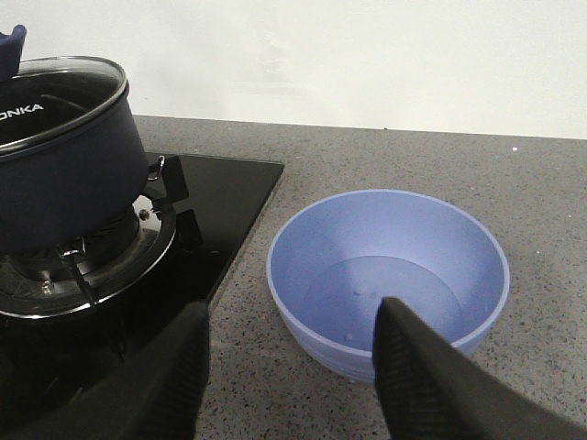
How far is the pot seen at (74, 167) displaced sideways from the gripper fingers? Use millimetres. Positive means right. -150
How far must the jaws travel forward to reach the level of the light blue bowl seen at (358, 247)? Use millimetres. 228
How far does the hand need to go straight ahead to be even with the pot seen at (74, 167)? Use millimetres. 205
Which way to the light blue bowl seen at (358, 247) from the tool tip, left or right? right
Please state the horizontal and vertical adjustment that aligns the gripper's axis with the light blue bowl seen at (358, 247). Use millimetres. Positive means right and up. 52, -84
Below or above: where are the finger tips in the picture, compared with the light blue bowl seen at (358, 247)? below
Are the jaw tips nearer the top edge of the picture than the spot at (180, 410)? yes
